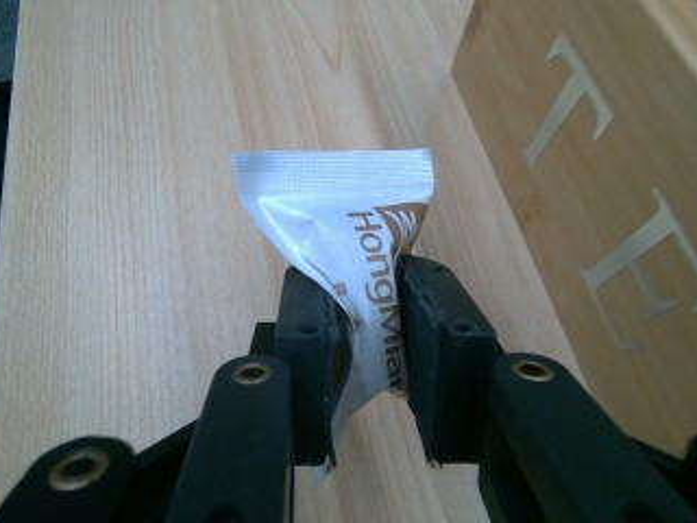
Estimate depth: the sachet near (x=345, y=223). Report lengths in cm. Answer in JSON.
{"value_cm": 9.4}
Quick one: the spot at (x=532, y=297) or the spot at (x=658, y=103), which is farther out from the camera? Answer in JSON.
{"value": "spot at (x=532, y=297)"}
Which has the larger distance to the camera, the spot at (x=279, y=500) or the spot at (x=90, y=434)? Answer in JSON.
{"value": "spot at (x=90, y=434)"}
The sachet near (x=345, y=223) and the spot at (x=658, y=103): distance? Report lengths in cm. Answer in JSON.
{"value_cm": 7.4}
